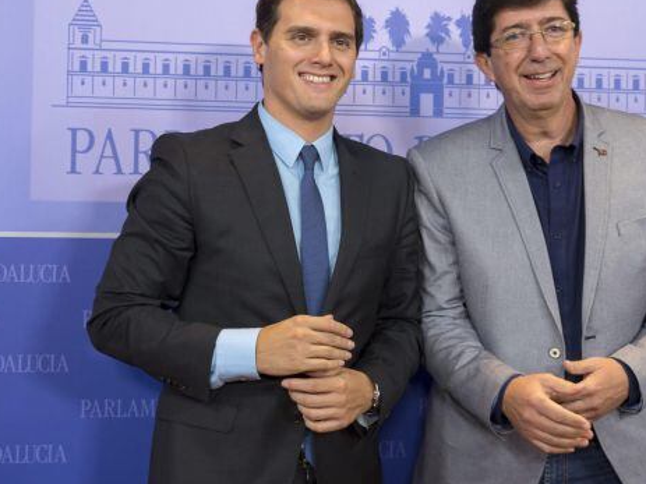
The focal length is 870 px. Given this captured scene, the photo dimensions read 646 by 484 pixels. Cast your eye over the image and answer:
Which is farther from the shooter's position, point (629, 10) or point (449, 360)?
point (629, 10)

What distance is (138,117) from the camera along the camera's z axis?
257 centimetres

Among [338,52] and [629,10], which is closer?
[338,52]

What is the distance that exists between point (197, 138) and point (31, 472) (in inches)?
47.1

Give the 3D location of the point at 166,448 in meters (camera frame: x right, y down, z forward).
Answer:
(-0.33, 0.44, 1.88)

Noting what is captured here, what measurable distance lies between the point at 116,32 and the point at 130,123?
27 cm

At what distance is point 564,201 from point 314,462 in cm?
83

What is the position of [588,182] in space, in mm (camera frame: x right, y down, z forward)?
(618, -140, 2043)

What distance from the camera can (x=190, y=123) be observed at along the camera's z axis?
102 inches

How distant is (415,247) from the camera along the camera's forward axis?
210cm

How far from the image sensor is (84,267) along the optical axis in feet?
8.35

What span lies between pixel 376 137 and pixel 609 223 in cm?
85

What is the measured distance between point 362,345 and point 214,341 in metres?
0.40

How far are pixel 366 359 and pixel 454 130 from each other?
656 millimetres

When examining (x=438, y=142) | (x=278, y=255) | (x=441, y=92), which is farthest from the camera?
(x=441, y=92)

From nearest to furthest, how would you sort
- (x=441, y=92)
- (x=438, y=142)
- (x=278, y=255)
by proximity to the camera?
(x=278, y=255) → (x=438, y=142) → (x=441, y=92)

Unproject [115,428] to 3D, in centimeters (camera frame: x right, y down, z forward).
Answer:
(-61, 55, 256)

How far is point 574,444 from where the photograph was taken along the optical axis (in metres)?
1.88

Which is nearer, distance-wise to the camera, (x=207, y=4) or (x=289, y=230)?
(x=289, y=230)

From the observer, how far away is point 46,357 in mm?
2539

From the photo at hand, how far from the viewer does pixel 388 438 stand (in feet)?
8.64

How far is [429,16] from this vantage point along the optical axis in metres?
2.67

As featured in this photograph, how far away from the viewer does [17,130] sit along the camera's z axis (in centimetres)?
252
